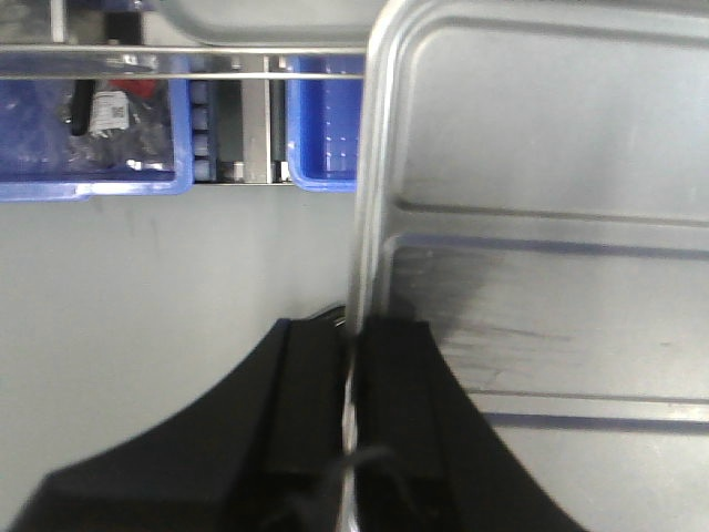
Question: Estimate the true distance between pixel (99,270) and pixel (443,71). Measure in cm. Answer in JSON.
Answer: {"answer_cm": 91.8}

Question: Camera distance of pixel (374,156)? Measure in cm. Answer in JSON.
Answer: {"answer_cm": 11.4}

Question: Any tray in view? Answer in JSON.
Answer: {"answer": true}

